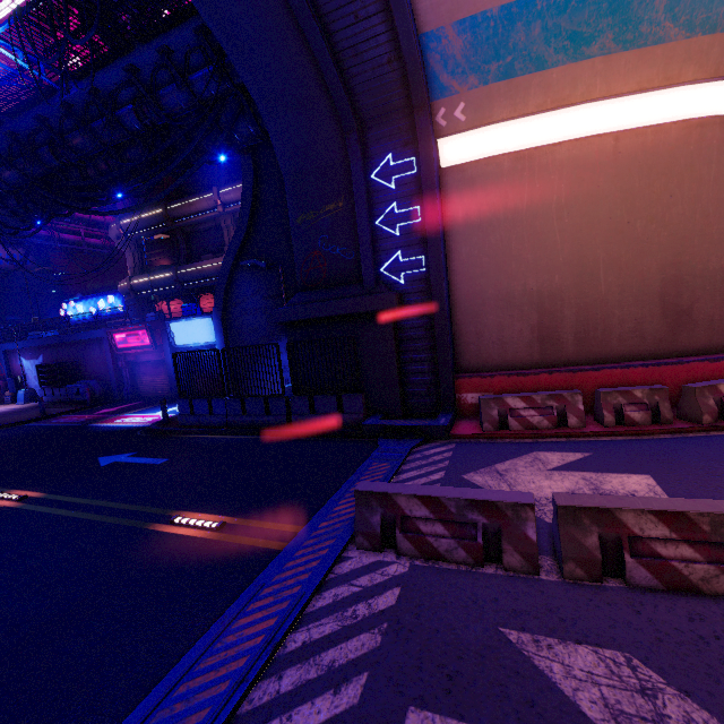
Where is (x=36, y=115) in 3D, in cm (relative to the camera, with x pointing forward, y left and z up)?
(1340, 1204, 911)

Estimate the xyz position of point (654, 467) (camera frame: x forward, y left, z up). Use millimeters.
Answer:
(6914, -5585, -2020)

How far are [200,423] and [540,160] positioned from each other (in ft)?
46.2

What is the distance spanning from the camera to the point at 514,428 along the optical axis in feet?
31.0

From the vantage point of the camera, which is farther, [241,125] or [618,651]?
[241,125]

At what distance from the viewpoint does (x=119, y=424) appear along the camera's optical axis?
16.4 metres

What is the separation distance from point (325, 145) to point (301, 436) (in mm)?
9187

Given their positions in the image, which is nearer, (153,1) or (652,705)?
(652,705)

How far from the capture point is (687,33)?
8742 millimetres

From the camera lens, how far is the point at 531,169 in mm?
10305

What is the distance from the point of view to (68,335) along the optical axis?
82.0 feet

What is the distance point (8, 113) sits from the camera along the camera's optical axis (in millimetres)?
13711

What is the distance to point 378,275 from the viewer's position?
11500 mm

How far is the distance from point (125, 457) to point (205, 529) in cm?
672

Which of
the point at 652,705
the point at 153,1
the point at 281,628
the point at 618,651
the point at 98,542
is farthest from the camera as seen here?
the point at 153,1

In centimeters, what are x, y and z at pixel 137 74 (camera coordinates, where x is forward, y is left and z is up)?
(1207, 749, 960)

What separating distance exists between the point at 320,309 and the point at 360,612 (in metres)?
8.87

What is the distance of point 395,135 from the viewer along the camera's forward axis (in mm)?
10664

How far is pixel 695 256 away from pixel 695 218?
0.99 meters

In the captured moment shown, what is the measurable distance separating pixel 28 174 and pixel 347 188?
1519 cm

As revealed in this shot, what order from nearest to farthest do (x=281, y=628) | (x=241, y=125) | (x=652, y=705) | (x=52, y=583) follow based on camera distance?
(x=652, y=705) < (x=281, y=628) < (x=52, y=583) < (x=241, y=125)

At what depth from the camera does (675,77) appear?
9.17 metres

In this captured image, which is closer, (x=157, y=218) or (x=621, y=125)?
(x=621, y=125)
